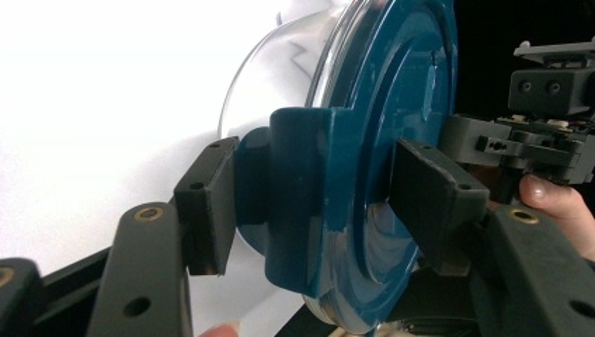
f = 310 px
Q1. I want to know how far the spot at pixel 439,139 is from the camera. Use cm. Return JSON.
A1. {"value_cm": 17.5}

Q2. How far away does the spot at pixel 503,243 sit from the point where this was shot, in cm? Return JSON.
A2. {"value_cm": 6.3}

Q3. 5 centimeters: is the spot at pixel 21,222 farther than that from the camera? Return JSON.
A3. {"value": true}

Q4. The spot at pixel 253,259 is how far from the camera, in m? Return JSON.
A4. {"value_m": 0.172}

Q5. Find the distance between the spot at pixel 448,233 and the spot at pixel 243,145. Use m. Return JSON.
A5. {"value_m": 0.069}

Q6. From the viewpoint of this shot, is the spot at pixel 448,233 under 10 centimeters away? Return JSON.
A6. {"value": true}

